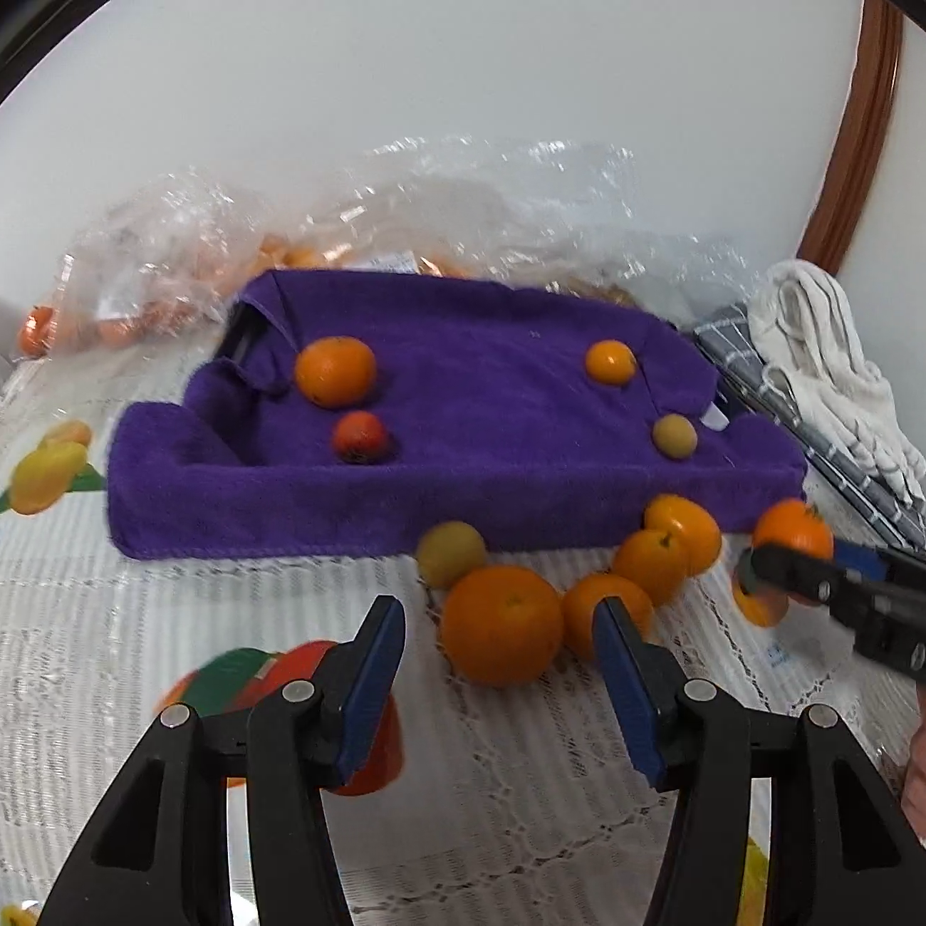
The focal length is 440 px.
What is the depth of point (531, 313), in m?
0.318
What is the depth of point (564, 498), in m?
0.166
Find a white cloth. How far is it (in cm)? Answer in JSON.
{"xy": [832, 357], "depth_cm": 31.0}
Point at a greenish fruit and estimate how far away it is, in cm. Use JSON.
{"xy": [674, 434], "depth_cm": 23.6}
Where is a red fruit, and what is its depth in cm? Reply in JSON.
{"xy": [358, 434], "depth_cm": 17.2}
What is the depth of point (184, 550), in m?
0.129
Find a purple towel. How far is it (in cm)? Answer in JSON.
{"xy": [476, 429], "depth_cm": 22.0}
